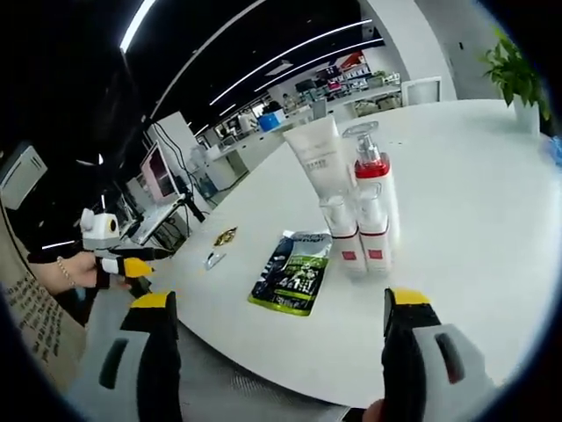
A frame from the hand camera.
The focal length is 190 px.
Question: Is the spot at (337, 362) set back farther from the camera than the spot at (224, 122)? Reply YES or NO.
Answer: NO

Question: What's nearer the camera in this picture, the spot at (317, 112) or the spot at (265, 334)?
Answer: The spot at (265, 334) is the nearer one.

Question: quick q: the spot at (349, 87) under 630 cm from the cam? Reply YES or NO.
Answer: YES

Question: Does the spot at (427, 222) lie beyond 10 cm of the camera? Reply YES or NO.
Answer: YES

Question: How far away from the viewer does the spot at (316, 142) sit in centimeters?
Answer: Around 18.5 cm.

Question: distance from the spot at (317, 112) to the spot at (224, 122) in centimeters?
Answer: About 411.6 cm, straight-line.

